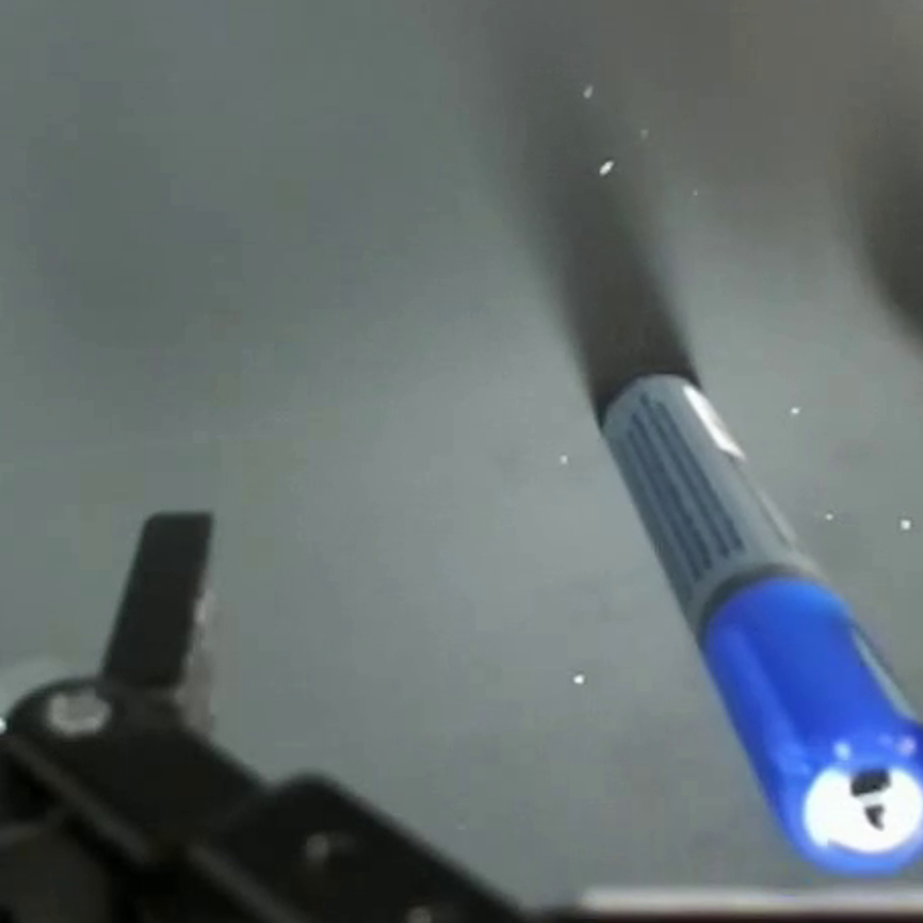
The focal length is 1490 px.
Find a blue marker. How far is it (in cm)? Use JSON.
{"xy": [840, 749], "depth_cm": 14.3}
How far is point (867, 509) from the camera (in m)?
0.268
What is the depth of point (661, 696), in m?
0.280
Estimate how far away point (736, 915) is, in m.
0.096
